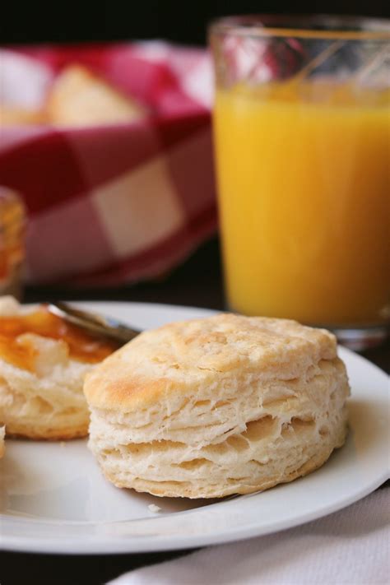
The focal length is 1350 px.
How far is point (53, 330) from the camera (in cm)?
39.8
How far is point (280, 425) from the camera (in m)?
0.327
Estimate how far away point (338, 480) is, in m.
0.327
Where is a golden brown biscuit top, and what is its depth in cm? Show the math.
Pixel: (205, 358)
Edge pixels: (86, 380), (331, 333)
Size in pixels = sqrt((331 - 86)^2 + (380 - 333)^2) = 249 px
True size ≈ 6.2 cm
Depth = focal length * true size / size in pixels = 1350 * 6.2 / 249 = 33.6 cm
